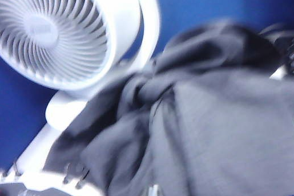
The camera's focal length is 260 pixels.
How far is the clothes seen at (218, 137) beyond where the jaws currently end, along the gripper axis, in mm? Return JSON.
Answer:
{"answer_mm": 99}
How far is the fan seen at (53, 17) beyond where the jaws currently end, along the gripper axis, in mm? Return JSON.
Answer:
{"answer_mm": 286}
gripper to the fan seen at (53, 17): go left or go right? Return JSON.
Answer:
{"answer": "left"}
What's the sideways correction so the jaws line up with the clothes seen at (218, 137), in mm? Return JSON. Count right as positive.
Answer:
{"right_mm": 41}
